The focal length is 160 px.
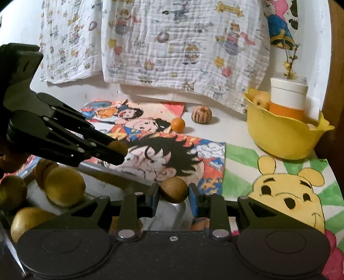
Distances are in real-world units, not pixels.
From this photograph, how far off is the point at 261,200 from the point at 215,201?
0.159 metres

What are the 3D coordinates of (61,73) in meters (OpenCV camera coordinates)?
(-0.500, -0.332, 0.525)

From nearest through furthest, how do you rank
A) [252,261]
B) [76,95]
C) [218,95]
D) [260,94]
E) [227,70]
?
[252,261], [260,94], [227,70], [218,95], [76,95]

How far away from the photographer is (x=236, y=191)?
8.42 inches

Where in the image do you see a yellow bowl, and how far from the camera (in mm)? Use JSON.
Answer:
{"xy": [281, 138], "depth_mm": 238}

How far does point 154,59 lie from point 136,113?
16.5 cm

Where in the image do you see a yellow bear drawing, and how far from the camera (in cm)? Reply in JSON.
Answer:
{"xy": [288, 194], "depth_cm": 20.4}

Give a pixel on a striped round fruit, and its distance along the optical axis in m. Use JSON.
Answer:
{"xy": [201, 114], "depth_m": 0.389}

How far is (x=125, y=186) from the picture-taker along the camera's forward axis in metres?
0.221

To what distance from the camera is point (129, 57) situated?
0.390 metres

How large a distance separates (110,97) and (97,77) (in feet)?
0.328

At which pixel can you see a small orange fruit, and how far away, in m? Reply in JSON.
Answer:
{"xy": [178, 124], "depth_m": 0.354}

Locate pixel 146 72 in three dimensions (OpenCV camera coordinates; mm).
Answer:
(-80, -216, 417)

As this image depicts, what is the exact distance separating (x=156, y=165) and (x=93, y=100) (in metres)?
0.460

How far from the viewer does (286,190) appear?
211 millimetres

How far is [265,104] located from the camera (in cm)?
29.8

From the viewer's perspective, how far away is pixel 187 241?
0.052 metres

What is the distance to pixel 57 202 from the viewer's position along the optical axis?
161 mm

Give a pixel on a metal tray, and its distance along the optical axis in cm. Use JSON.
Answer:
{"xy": [176, 211], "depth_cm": 18.5}

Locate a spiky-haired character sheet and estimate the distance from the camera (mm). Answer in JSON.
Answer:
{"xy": [172, 155], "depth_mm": 290}

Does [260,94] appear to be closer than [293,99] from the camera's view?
No

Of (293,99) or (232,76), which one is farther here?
(232,76)

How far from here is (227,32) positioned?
0.293 m
